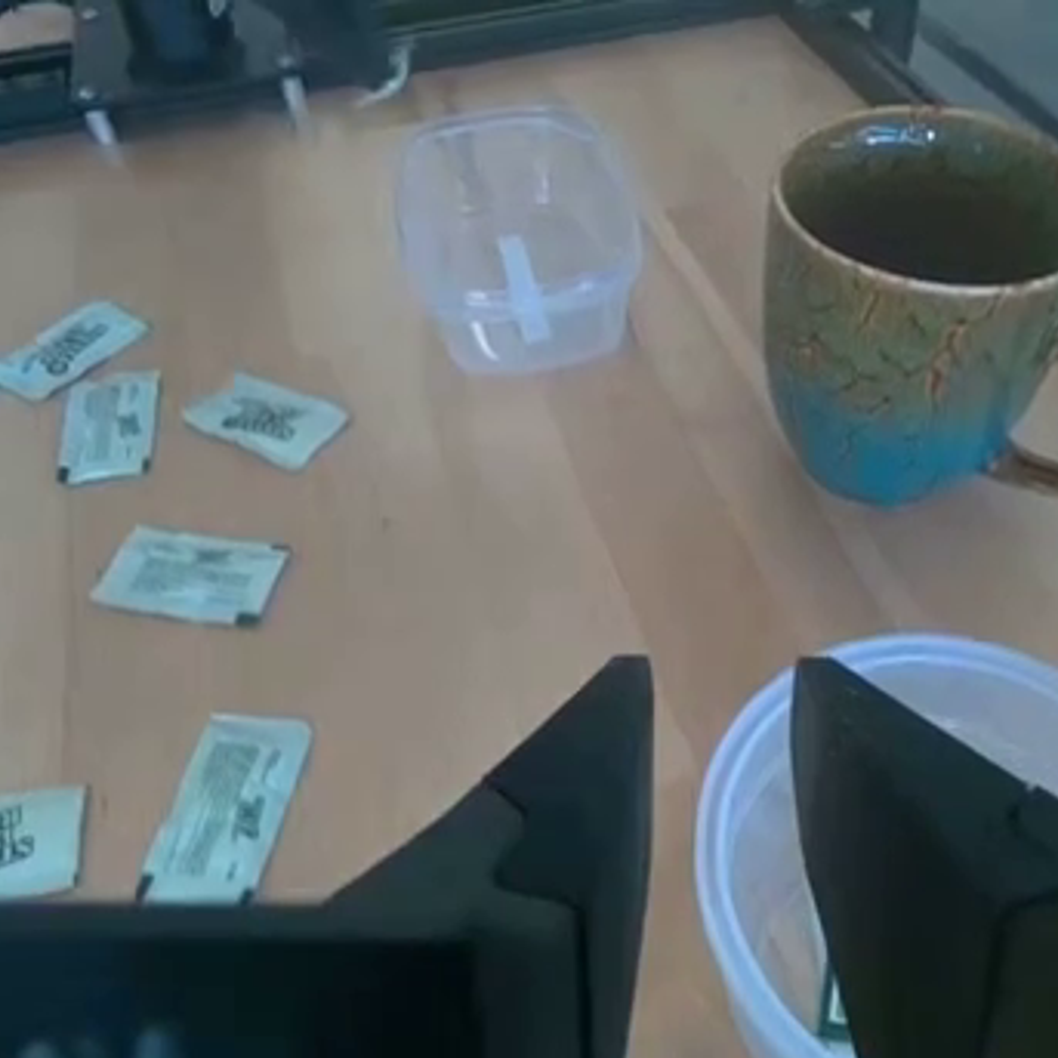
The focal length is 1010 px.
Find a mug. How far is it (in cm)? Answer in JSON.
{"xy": [942, 214], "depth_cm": 34.4}
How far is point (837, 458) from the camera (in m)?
0.348
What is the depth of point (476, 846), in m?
0.066
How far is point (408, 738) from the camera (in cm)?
31.5
